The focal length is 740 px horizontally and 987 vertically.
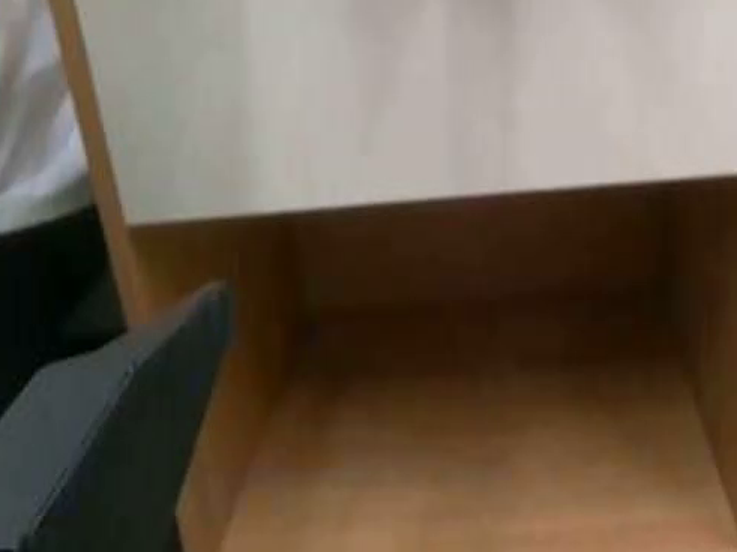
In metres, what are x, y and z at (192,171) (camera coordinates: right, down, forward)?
(-0.094, -0.043, 0.420)

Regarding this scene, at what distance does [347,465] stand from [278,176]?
239 mm

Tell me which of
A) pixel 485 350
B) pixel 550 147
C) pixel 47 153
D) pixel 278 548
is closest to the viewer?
pixel 550 147

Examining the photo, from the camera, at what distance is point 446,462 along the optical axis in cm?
57.3

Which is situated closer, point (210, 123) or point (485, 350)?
point (210, 123)

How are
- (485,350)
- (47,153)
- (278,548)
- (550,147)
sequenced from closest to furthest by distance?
(550,147), (47,153), (278,548), (485,350)

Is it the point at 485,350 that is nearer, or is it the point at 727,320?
the point at 727,320

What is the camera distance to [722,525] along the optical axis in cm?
47.4

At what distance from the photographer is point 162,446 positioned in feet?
0.352

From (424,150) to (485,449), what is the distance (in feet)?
0.815

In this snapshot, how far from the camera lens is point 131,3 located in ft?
1.286

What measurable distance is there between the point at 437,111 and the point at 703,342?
0.945ft

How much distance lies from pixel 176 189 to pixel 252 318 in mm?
205

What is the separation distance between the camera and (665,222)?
66.1 centimetres

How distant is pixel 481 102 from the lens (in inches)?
14.80

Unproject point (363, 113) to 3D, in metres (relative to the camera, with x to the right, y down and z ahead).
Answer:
(0.000, -0.064, 0.389)

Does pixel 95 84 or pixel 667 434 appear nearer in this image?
pixel 95 84

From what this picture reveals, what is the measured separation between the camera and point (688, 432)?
1.786 ft

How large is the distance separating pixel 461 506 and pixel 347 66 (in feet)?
0.892

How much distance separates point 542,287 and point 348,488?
27.1 centimetres

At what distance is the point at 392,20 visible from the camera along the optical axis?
369 mm

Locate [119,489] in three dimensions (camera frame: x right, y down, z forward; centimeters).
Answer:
(-3.1, 2.0, 9.6)

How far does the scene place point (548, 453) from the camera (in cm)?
55.9
